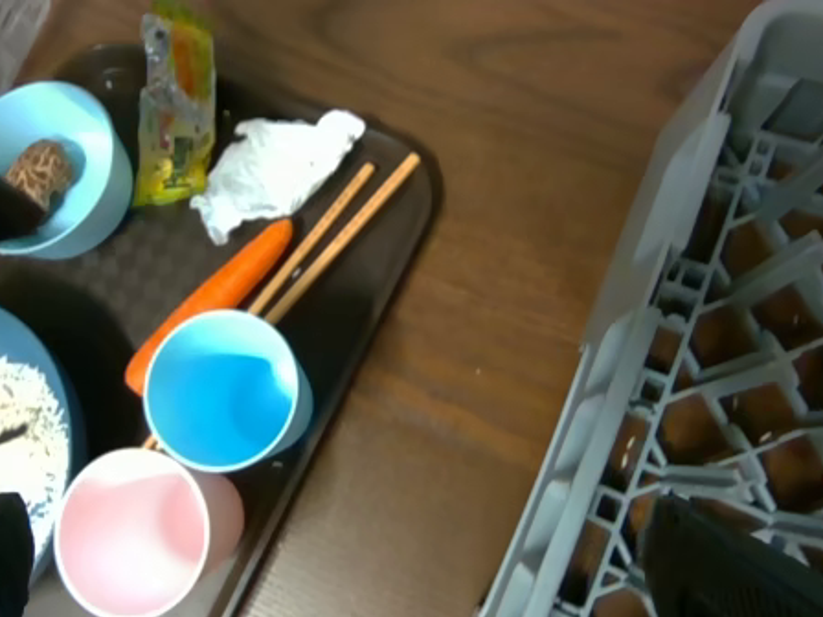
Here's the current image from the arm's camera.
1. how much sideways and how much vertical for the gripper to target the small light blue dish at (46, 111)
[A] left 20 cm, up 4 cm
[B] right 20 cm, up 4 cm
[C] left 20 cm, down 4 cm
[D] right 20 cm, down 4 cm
A
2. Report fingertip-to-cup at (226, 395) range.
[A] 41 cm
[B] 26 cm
B
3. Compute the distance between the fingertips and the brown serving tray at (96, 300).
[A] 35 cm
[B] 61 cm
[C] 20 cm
A
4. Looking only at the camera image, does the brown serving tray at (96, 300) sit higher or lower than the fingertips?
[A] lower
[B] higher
B
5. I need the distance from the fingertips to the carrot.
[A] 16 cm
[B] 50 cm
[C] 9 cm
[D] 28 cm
D
